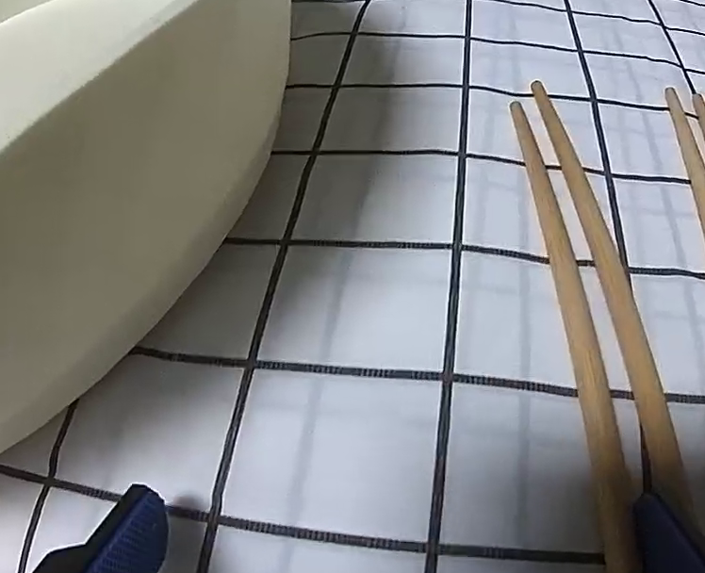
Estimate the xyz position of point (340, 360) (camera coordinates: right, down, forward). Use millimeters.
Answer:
(-3, 18, 137)

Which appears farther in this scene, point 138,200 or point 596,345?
point 596,345

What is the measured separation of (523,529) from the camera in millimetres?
107

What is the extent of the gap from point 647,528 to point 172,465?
0.341ft

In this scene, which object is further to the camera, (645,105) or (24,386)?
(645,105)

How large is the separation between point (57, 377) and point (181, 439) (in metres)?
0.033

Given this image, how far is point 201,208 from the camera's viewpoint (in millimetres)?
131

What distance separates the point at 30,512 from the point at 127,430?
3.4 centimetres

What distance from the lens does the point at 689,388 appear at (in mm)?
122

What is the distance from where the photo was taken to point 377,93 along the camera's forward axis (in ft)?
0.662

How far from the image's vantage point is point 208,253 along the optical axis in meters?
0.147

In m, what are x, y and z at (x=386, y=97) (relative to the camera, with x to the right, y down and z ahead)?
(0.012, -0.068, 0.200)

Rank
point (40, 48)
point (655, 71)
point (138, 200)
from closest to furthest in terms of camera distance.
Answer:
1. point (138, 200)
2. point (655, 71)
3. point (40, 48)

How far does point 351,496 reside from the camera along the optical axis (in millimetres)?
116

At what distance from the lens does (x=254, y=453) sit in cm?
12.4

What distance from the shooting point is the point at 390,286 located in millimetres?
148

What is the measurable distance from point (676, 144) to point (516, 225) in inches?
3.00

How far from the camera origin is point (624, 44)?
0.217 meters

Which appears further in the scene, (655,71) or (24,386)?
(655,71)

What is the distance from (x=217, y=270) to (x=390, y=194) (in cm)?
5.5

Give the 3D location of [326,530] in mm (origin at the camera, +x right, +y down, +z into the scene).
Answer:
(-6, 50, 112)

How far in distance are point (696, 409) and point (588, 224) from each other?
0.061 meters

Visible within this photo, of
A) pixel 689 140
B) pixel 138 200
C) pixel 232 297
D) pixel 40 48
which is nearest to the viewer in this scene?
pixel 138 200
